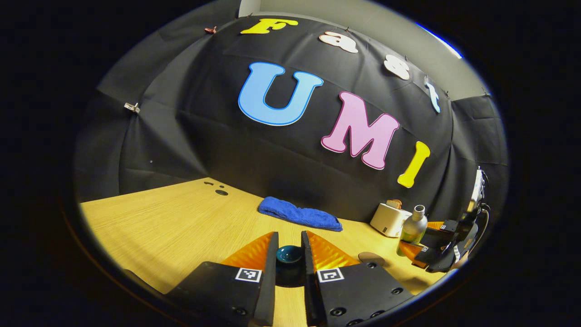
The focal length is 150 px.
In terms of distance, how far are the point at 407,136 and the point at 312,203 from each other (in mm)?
713

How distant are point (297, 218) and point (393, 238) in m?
0.545

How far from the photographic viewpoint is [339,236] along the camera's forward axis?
484 millimetres

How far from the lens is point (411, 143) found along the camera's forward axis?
0.666 metres

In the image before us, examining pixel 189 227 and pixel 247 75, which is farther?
pixel 247 75

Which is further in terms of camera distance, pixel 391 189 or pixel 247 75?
pixel 391 189

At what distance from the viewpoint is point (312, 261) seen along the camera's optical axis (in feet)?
0.254

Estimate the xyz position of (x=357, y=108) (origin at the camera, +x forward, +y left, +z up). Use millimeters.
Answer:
(626, -318, 328)

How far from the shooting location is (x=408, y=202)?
2.369 feet

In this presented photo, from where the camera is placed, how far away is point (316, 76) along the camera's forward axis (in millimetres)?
592

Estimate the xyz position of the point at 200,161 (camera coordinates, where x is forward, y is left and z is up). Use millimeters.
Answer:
(643, 473, 33)

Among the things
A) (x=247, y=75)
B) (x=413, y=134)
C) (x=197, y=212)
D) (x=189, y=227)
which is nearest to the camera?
(x=189, y=227)

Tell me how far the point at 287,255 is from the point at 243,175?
2.030ft

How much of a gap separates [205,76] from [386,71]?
1097mm

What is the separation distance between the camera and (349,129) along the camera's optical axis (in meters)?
0.645

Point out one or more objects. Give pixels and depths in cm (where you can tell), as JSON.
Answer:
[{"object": "lid", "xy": [289, 254], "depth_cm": 10.2}, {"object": "coaster", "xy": [371, 258]}]

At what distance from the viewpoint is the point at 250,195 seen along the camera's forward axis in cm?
67.0

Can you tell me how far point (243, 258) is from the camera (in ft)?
0.256
